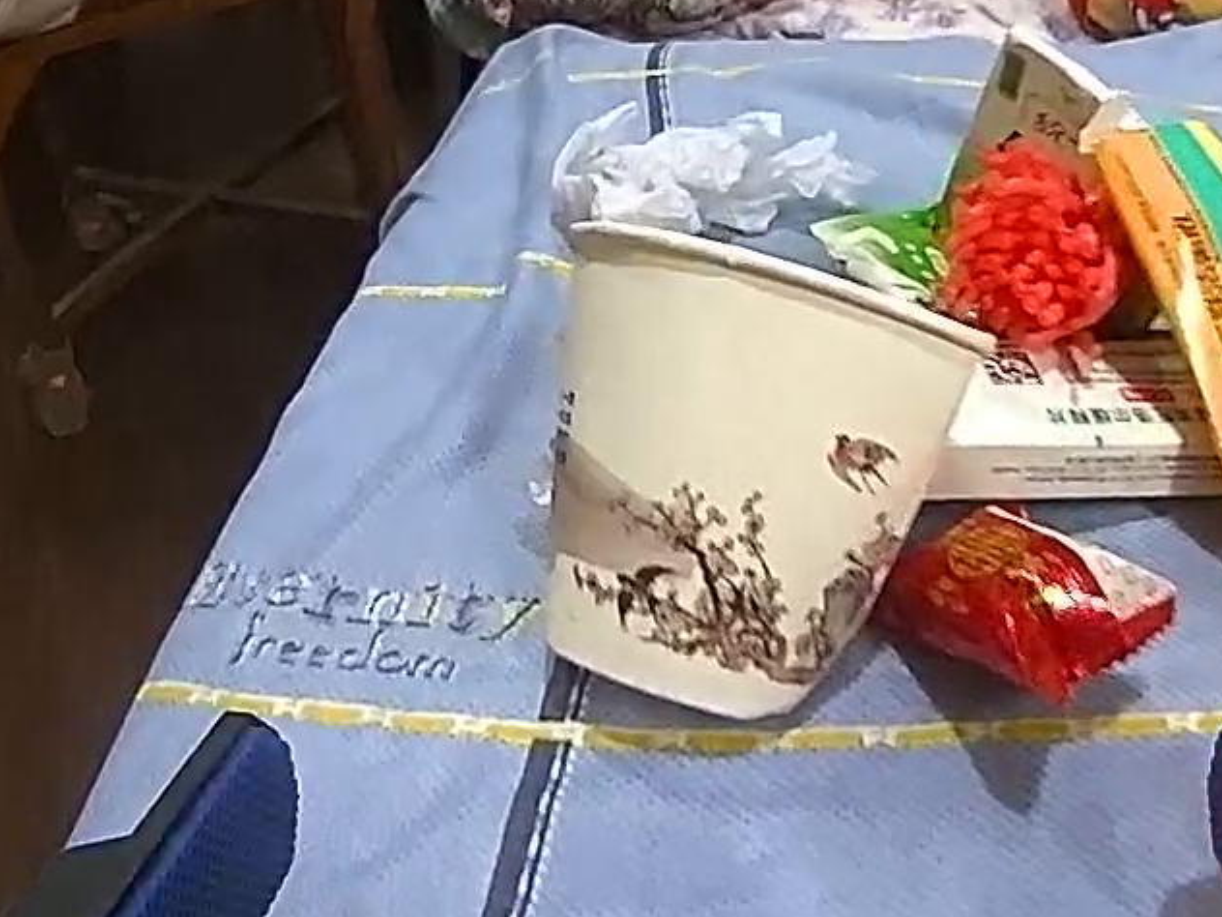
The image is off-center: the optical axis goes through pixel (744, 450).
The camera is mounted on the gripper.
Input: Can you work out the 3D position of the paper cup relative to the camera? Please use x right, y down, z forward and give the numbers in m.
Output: [0.000, 0.004, 0.214]
